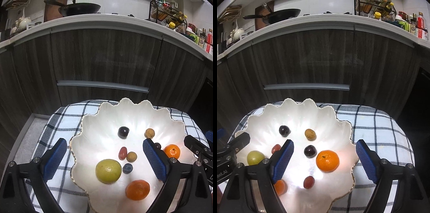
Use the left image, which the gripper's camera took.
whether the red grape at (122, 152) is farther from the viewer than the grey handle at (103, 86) nope
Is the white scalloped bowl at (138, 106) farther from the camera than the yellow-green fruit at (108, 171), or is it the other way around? the white scalloped bowl
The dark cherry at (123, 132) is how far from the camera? roughly 23.5 cm
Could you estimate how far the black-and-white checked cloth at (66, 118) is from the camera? roughly 28.3 cm
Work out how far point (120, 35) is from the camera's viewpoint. roughly 39.7 cm
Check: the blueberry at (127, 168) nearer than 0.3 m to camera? yep
